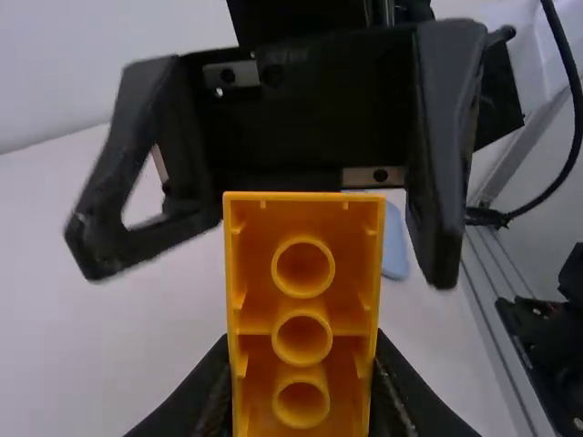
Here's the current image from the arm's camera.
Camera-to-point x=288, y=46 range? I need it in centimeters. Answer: 12.2 centimetres
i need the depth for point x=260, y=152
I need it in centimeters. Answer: 14.2 centimetres
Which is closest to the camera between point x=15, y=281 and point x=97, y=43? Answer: point x=15, y=281
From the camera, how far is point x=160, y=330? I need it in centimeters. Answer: 31.5 centimetres
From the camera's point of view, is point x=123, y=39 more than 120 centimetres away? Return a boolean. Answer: false
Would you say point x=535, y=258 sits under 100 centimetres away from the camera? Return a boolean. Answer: true
